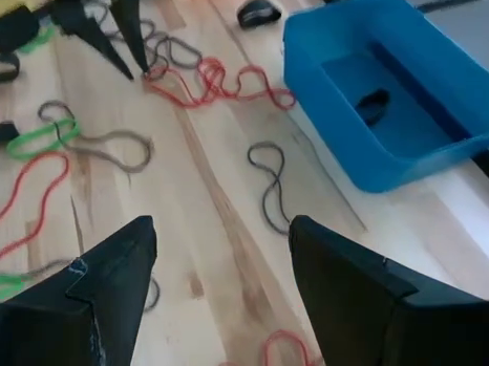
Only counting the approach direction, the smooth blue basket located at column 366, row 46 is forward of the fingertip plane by 31.4 cm.
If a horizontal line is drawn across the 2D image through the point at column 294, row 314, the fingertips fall above it.
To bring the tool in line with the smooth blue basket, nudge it right.
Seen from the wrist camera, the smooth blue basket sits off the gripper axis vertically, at 5.6 cm up.
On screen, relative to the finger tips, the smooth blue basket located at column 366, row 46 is higher.
